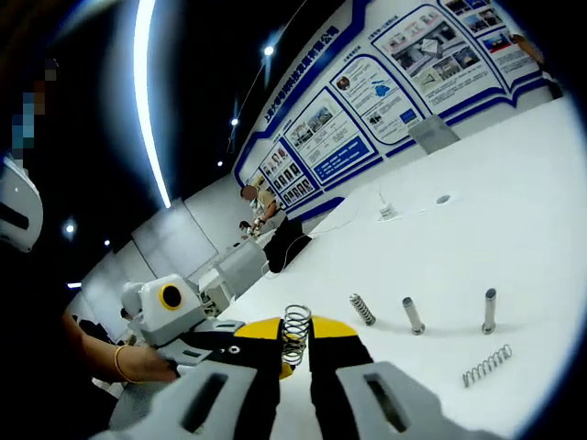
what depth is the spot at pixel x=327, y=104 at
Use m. Approximately 2.091 meters.
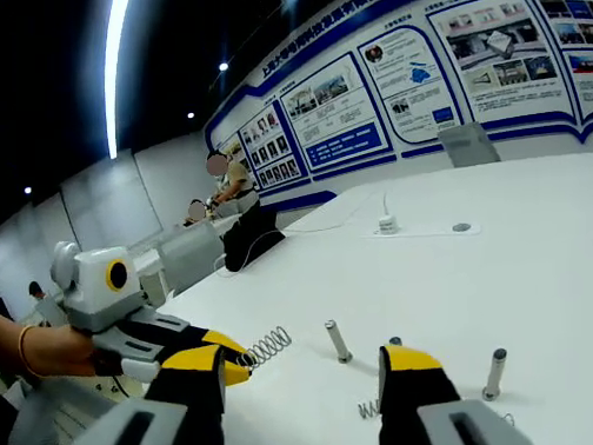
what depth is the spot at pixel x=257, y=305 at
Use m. Approximately 0.467 meters.
